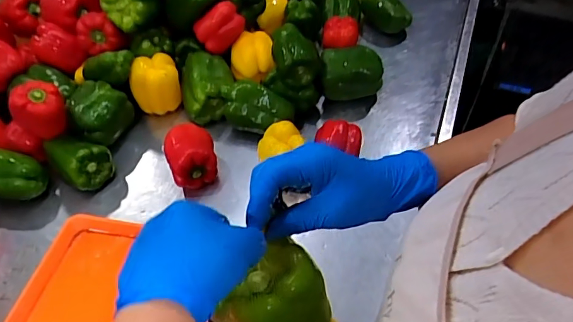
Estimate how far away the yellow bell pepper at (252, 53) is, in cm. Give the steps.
Edge pixels: (258, 30), (258, 81)
Real span ≈ 9.9 cm
Apparent span = 81 - 30 = 51 px
Focal length ≈ 440 px
Depth = focal length · real span / apparent span = 440 · 9.9 / 51 = 85.4 cm
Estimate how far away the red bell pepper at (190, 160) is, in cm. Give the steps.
Edge pixels: (190, 122), (190, 189)
Real span ≈ 11.3 cm
Apparent span = 189 - 122 = 67 px
Depth = focal length · real span / apparent span = 440 · 11.3 / 67 = 74.2 cm
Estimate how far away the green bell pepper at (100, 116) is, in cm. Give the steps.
Edge pixels: (76, 88), (122, 133)
Real span ≈ 11.6 cm
Apparent span = √((122 - 76)² + (133 - 88)²) = 64 px
Depth = focal length · real span / apparent span = 440 · 11.6 / 64 = 79.8 cm
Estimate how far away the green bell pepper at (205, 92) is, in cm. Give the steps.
Edge pixels: (204, 51), (204, 125)
Real span ≈ 13.7 cm
Apparent span = 125 - 51 = 74 px
Depth = focal length · real span / apparent span = 440 · 13.7 / 74 = 81.5 cm
